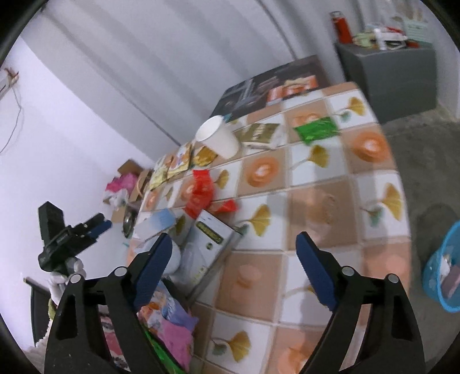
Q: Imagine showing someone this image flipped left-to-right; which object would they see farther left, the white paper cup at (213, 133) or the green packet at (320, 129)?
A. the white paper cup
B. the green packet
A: B
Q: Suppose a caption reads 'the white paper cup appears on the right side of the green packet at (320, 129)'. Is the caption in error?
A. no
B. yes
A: B
